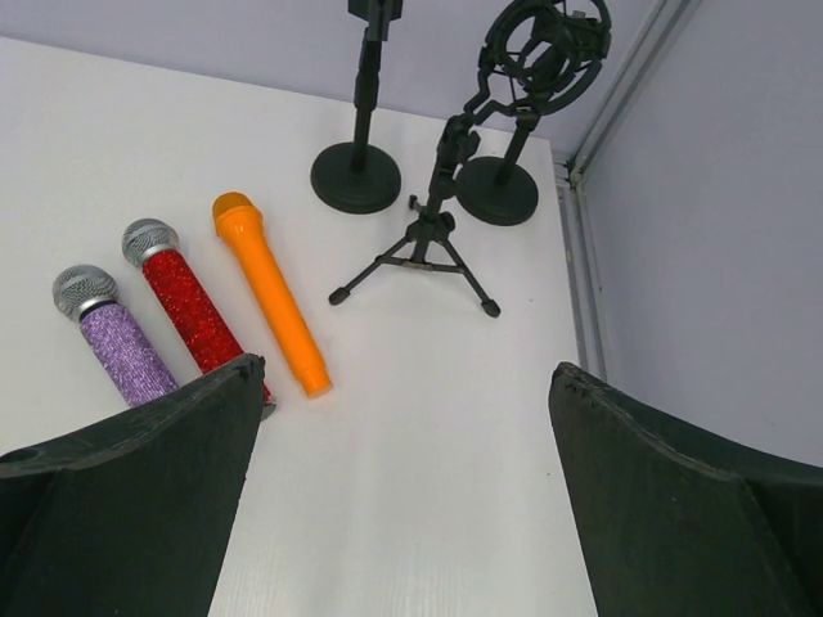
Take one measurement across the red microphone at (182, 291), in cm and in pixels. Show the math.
True size: about 3.8 cm
Endpoints: (162, 305), (198, 281)
Apparent size = sqrt((198 - 162)^2 + (305 - 281)^2) = 43 px
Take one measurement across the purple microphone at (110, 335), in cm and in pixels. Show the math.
True size: about 3.9 cm
Endpoints: (92, 347), (134, 321)
Apparent size = sqrt((134 - 92)^2 + (347 - 321)^2) = 49 px
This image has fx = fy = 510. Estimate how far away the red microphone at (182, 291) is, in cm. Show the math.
Depth = focal length * true size / apparent size = 510 * 3.8 / 43 = 45.1 cm
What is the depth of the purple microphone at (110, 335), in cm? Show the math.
Depth = focal length * true size / apparent size = 510 * 3.9 / 49 = 40.6 cm
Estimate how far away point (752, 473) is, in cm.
6.6
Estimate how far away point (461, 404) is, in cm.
48.4
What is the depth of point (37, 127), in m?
0.570
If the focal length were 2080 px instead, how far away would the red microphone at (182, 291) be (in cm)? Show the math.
Depth = focal length * true size / apparent size = 2080 * 3.8 / 43 = 183.8 cm
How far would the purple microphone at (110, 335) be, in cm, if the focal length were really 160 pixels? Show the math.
Depth = focal length * true size / apparent size = 160 * 3.9 / 49 = 12.7 cm
